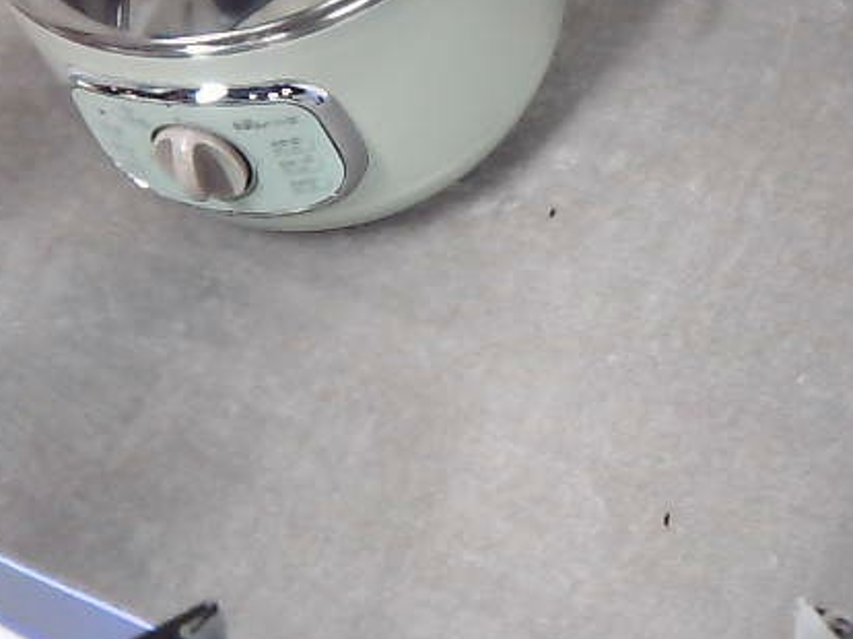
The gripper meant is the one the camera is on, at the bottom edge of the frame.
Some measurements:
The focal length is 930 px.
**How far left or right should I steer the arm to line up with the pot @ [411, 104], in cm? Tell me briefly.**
For the pot @ [411, 104]: 4.8 cm left.

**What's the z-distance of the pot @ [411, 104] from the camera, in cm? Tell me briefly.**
Depth: 38.3 cm.

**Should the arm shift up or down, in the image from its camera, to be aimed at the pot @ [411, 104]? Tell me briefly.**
Up in the wrist-cam view.

